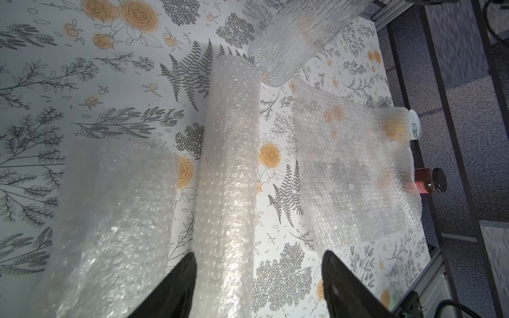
What is the remaining forward travel for the fingers to reach the rolled-up bubble wrap tube at (223,235)? Reply in plain English.
6.8 centimetres forward.

Which direction and how far sideways to align the fingertips with the rolled-up bubble wrap tube at (223,235)? Reply in plain English.
It's 3.4 centimetres left.

